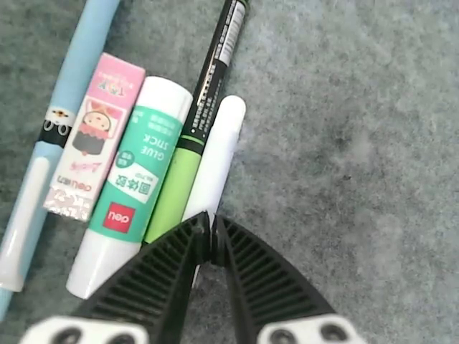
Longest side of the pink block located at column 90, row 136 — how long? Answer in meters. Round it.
0.06 meters.
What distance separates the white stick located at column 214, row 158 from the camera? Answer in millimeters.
134 millimeters.
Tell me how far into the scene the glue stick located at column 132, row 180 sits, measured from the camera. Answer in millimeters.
116 millimeters.
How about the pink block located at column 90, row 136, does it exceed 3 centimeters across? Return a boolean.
False
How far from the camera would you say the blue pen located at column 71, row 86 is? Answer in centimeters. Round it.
12 centimeters.
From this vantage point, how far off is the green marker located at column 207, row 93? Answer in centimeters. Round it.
14 centimeters.
